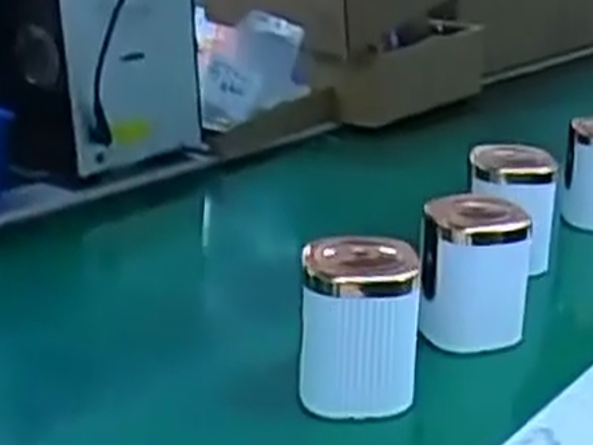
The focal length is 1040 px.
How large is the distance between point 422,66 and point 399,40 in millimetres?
47

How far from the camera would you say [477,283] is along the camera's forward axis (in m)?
0.531

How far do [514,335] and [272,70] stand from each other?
0.435 metres

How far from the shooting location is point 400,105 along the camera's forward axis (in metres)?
1.032

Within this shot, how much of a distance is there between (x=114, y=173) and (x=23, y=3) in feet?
0.429

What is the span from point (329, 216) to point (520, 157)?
30.3cm

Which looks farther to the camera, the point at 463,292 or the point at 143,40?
the point at 143,40

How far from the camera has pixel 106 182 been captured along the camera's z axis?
79.3cm

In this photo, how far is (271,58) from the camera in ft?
2.932

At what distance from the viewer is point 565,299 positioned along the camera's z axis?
761mm

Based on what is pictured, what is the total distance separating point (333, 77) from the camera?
3.123ft

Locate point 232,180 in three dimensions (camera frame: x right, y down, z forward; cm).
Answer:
(-5.0, -3.4, 86.9)

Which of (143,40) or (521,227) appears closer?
(521,227)

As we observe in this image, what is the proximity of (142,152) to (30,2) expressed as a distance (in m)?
0.136

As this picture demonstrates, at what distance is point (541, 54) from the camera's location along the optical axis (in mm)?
1206

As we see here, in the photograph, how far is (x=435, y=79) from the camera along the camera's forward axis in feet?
3.407

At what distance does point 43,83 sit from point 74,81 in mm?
22

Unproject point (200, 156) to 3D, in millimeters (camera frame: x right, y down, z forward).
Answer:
(-73, -52, 852)

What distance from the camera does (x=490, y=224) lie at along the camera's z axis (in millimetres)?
522

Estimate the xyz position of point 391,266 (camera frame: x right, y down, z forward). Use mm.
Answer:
(44, 20, 475)
